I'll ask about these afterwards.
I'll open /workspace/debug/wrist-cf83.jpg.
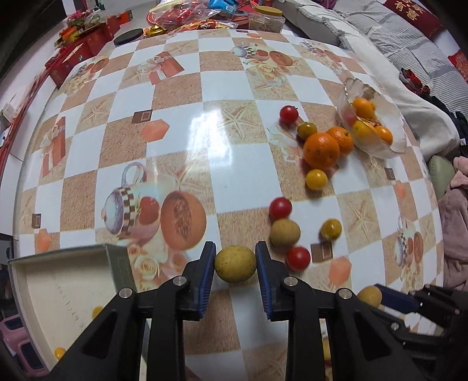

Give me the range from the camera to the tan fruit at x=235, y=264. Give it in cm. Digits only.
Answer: 10.4
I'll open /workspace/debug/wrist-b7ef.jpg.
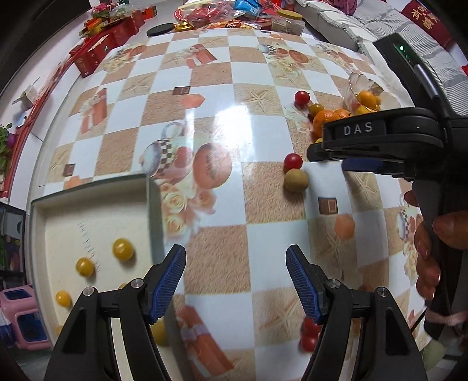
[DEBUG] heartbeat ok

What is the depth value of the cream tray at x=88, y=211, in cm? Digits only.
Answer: 16.0
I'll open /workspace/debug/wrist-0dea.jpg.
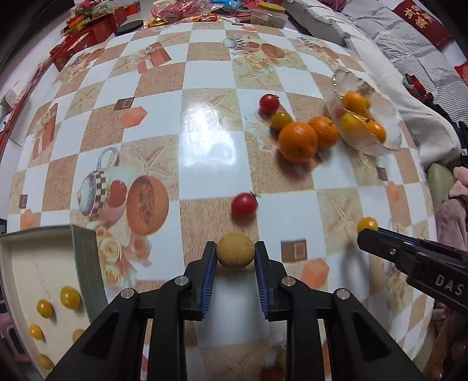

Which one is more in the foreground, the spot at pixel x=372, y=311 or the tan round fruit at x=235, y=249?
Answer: tan round fruit at x=235, y=249
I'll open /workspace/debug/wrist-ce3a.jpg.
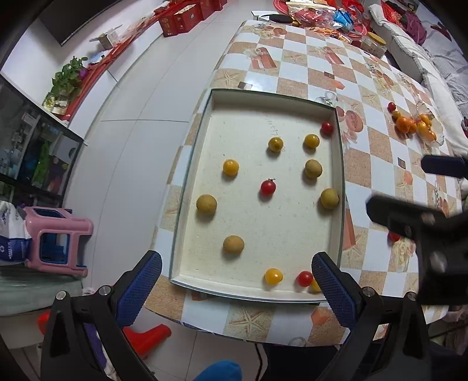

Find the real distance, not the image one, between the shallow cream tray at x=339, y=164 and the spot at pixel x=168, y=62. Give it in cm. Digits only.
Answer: 158.1
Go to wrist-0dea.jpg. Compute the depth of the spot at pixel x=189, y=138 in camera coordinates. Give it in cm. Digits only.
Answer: 16.2
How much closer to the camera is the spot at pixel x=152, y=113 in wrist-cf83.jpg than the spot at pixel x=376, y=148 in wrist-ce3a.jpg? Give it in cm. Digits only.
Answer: 7.4
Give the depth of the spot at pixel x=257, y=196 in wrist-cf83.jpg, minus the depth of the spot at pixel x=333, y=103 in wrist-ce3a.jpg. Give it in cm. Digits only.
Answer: -11.3
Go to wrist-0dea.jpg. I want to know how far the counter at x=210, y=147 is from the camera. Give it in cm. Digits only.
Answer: 16.3
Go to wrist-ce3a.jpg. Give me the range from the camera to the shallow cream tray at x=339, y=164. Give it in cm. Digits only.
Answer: 22.7
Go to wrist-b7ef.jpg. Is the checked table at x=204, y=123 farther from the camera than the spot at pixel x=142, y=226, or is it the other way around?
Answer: checked table at x=204, y=123
